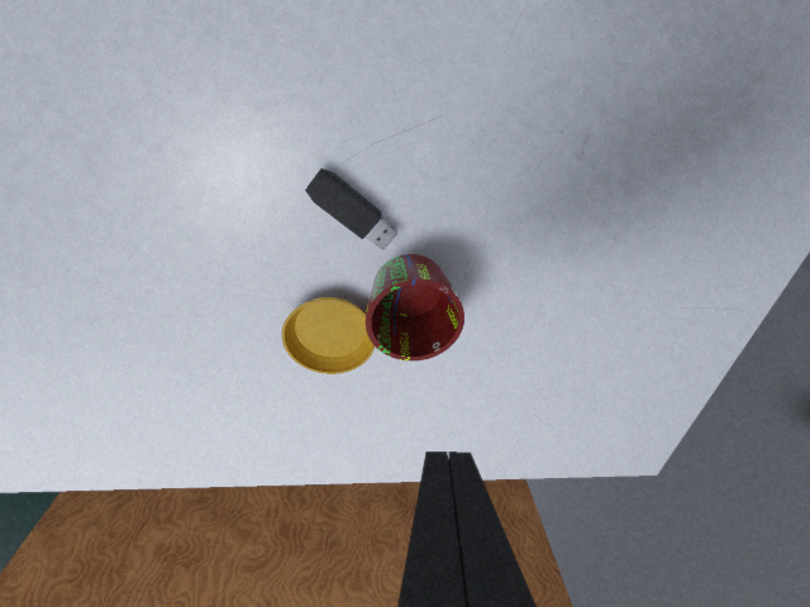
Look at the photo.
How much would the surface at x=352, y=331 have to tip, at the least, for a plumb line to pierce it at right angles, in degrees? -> 0°
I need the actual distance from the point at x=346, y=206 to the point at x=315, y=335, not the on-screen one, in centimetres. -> 8.3 cm
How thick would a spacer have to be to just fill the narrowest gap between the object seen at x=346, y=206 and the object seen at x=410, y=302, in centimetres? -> 0.8 cm
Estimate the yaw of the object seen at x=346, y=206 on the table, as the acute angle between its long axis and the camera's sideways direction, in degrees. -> 42°
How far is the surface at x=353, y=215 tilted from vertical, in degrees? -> 90°
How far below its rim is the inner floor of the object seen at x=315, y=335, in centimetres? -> 0.9 cm
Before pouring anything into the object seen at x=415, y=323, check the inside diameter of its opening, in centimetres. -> 4.3 cm
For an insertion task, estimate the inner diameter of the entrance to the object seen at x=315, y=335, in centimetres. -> 5.0 cm
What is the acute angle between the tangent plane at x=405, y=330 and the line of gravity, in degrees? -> 6°
